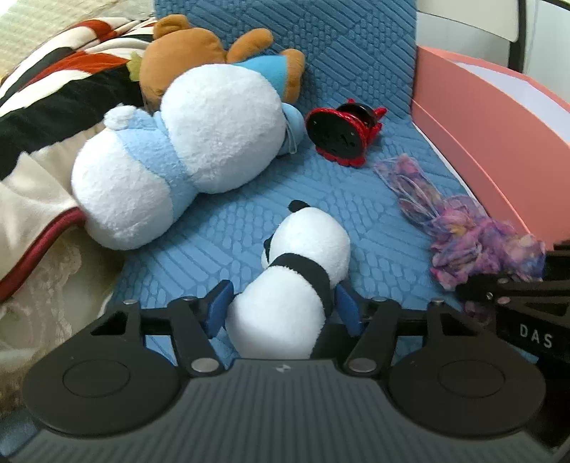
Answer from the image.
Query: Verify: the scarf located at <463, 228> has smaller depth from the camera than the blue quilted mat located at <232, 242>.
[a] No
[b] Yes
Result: [b] Yes
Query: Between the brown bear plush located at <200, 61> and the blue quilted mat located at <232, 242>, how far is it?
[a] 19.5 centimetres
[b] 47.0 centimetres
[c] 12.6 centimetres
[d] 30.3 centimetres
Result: [a] 19.5 centimetres
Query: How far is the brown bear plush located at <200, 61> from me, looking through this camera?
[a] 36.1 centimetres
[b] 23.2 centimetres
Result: [b] 23.2 centimetres
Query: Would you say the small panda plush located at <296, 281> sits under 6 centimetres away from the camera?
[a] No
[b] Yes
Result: [a] No
